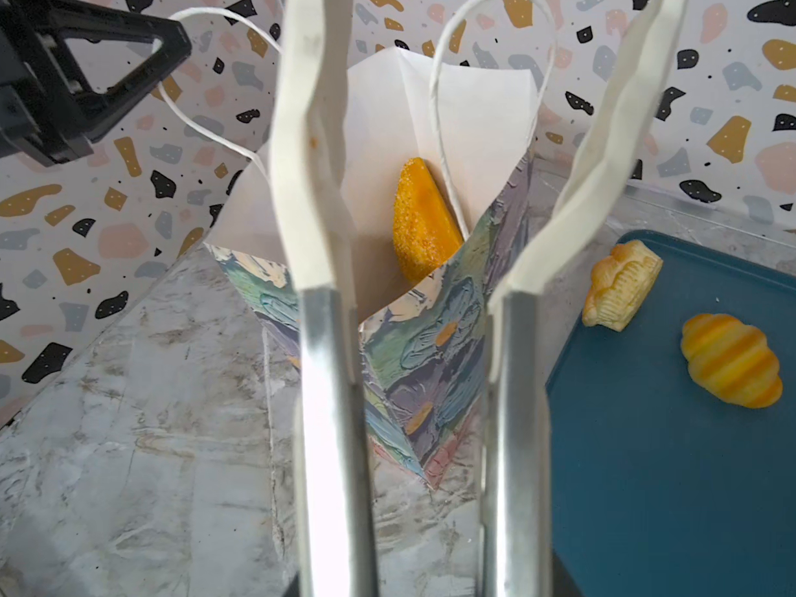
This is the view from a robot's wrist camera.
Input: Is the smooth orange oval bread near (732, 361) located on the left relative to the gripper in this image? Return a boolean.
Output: False
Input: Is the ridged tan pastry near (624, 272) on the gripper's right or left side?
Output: Right.
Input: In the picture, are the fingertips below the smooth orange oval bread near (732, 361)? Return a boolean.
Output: True.
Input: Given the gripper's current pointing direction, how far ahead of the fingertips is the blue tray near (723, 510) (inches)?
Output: About 7.2 in.
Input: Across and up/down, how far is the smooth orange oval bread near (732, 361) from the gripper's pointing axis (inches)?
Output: 10.5 in right / 5.2 in down.
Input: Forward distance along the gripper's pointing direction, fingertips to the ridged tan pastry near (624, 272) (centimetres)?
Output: About 30.9 cm.
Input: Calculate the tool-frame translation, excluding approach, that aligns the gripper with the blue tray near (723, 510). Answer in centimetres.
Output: 24.5 cm right / 22.3 cm down.
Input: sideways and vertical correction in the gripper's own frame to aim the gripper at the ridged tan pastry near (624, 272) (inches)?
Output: 7.3 in right / 3.1 in down.
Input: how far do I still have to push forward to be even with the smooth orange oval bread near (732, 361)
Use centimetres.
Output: About 25.0 cm.
